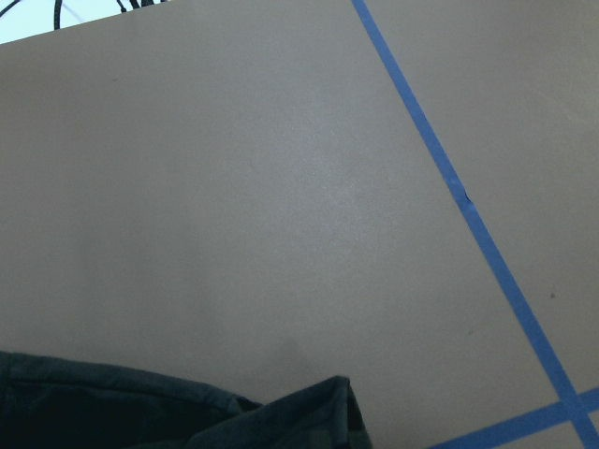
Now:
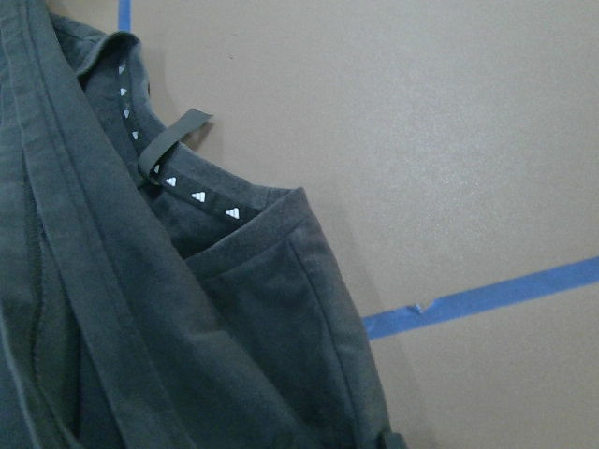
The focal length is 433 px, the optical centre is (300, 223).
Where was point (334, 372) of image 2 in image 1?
out of view
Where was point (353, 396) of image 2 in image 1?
out of view
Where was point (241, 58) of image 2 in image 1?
out of view
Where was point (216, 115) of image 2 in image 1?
out of view
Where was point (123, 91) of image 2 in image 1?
out of view
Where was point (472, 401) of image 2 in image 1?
out of view
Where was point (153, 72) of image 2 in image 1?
out of view
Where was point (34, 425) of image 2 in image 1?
out of view
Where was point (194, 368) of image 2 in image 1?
out of view
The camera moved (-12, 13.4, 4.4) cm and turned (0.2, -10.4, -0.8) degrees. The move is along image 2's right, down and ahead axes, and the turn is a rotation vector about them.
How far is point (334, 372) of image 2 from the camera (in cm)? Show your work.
In image 1: out of view, so can't triangulate
Estimated depth ≈ 16.5 cm
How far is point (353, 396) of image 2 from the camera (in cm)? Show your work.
In image 1: out of view, so can't triangulate
Estimated depth ≈ 15.9 cm
